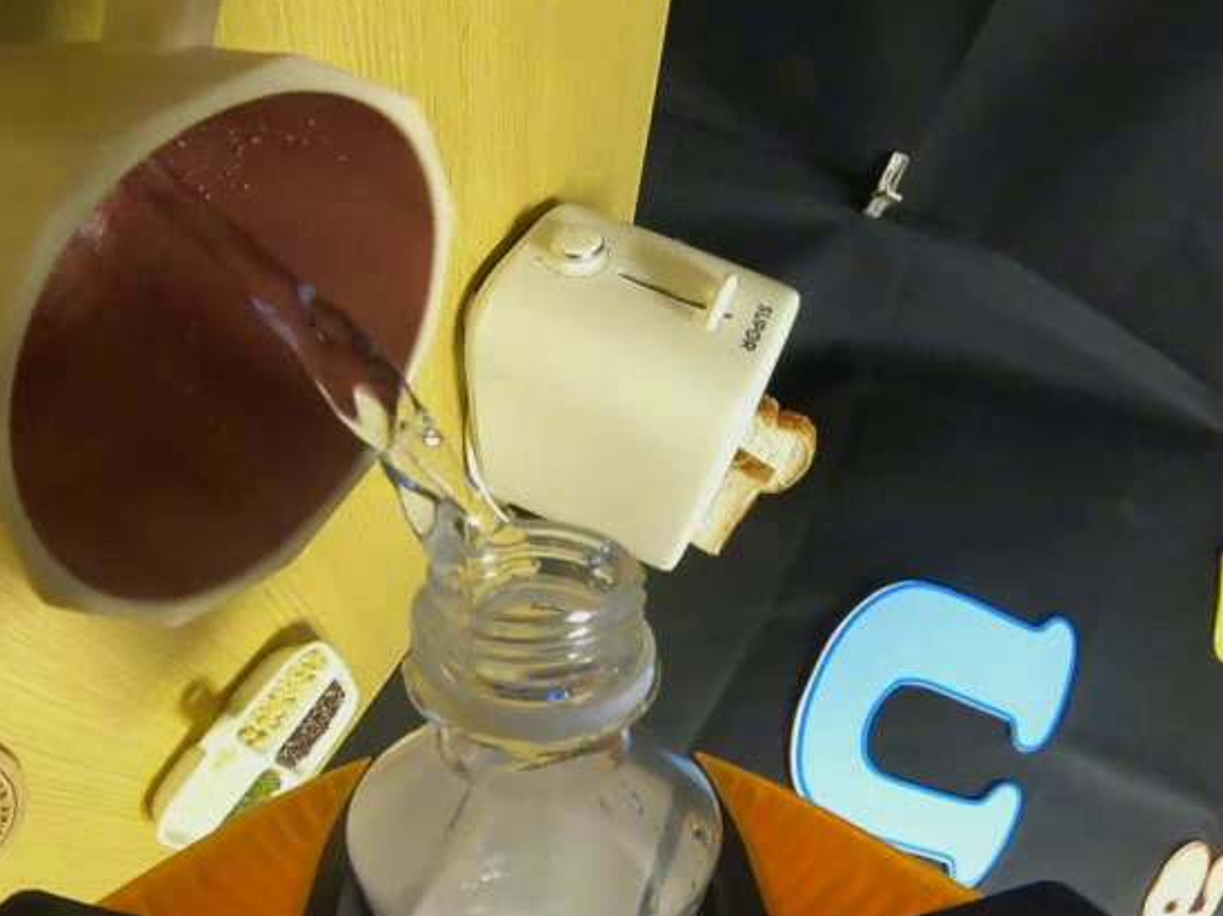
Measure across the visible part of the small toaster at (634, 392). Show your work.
True size ≈ 16.5 cm
Edge pixels: (463, 331), (754, 435)
Size in pixels = √((754 - 463)² + (435 - 331)²) = 309 px
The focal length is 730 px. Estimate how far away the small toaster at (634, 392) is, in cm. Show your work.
Depth = focal length · true size / size in pixels = 730 · 16.5 / 309 = 39.0 cm
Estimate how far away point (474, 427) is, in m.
0.462
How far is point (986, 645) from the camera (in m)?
0.620
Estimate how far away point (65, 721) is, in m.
0.214
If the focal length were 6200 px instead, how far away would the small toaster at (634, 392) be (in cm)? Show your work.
Depth = focal length · true size / size in pixels = 6200 · 16.5 / 309 = 331.1 cm
